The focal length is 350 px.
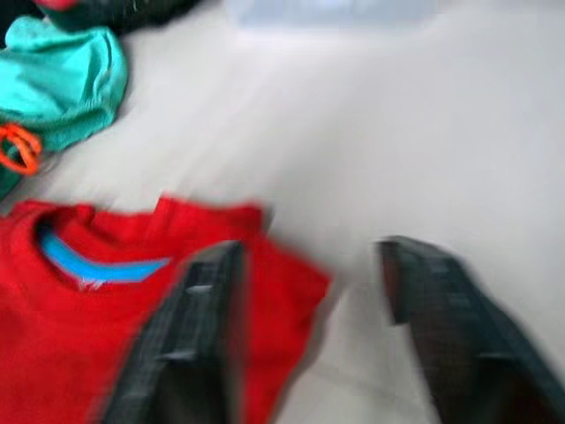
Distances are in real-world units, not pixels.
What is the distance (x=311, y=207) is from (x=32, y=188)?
234 mm

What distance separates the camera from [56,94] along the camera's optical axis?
304 mm

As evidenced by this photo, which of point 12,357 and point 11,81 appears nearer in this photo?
point 12,357

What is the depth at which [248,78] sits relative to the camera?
25.9 cm

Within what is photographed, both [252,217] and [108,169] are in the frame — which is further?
[108,169]

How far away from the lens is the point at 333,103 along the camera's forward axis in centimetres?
21.1

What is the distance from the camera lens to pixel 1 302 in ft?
0.610

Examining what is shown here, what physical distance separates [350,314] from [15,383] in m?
0.160

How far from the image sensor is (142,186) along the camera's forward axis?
226 millimetres

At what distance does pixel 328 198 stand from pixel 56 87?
289mm

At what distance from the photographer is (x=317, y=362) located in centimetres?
12.9

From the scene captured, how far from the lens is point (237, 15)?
32.9 centimetres

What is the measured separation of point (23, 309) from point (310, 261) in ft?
0.511

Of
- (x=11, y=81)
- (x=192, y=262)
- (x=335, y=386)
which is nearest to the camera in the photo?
(x=192, y=262)

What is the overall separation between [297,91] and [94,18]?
28.0cm

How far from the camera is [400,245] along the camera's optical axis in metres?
0.092

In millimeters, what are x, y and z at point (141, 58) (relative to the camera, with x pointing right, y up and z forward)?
(-141, 151, 342)

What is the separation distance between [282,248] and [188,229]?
5.5cm

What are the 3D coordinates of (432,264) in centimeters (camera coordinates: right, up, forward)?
(3.3, -1.2, 7.6)

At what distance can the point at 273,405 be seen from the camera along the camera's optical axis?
4.96 inches

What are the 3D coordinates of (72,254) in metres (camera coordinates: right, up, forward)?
(-0.117, -0.025, 0.190)

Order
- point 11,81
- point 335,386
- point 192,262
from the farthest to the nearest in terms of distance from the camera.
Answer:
point 11,81 → point 335,386 → point 192,262

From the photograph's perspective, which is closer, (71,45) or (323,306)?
(323,306)
